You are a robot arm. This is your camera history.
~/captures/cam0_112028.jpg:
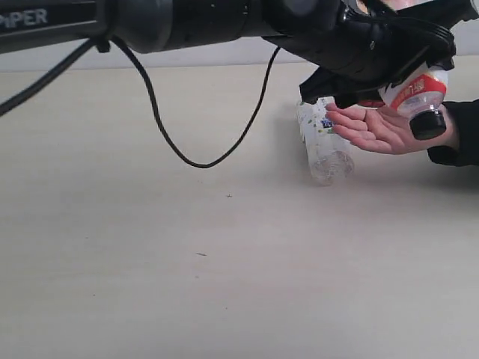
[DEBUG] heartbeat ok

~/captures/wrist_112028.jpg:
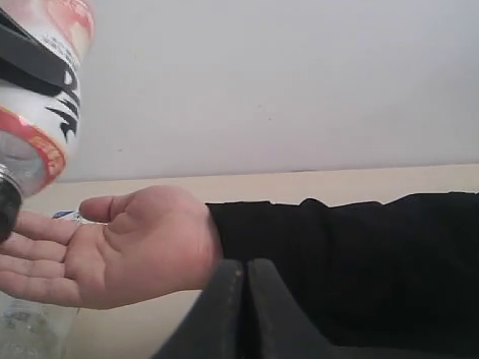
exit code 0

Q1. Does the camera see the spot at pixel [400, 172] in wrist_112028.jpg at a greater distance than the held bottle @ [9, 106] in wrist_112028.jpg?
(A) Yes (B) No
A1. (A) Yes

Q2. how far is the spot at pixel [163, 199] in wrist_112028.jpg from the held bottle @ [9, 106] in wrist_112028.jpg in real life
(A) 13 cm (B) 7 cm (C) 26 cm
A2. (A) 13 cm

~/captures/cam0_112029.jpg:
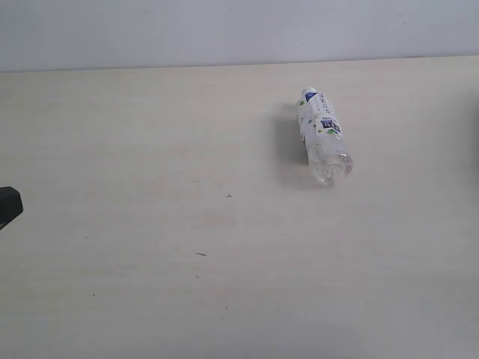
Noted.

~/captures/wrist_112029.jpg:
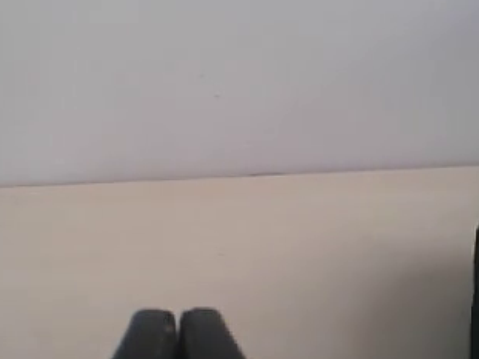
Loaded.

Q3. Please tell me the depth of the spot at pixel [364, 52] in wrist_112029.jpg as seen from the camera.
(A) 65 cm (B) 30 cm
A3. (A) 65 cm

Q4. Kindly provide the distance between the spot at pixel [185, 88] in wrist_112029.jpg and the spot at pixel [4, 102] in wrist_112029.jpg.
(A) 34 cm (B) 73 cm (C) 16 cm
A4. (C) 16 cm

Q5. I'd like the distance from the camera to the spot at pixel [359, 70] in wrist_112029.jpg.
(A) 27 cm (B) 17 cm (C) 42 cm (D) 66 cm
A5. (D) 66 cm

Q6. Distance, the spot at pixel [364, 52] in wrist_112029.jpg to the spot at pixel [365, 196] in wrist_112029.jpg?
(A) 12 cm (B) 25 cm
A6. (A) 12 cm

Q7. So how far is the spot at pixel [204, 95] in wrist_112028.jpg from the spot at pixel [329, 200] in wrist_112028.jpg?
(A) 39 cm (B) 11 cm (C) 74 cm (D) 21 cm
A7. (D) 21 cm

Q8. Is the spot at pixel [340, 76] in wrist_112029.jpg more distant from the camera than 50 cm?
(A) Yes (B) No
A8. (A) Yes

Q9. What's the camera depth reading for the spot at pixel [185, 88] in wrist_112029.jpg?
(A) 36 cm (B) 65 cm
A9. (B) 65 cm

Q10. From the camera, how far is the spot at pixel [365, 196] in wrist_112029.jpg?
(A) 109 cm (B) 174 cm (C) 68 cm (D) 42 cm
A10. (C) 68 cm

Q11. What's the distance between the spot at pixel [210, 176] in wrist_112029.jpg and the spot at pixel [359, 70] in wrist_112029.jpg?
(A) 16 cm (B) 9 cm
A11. (A) 16 cm

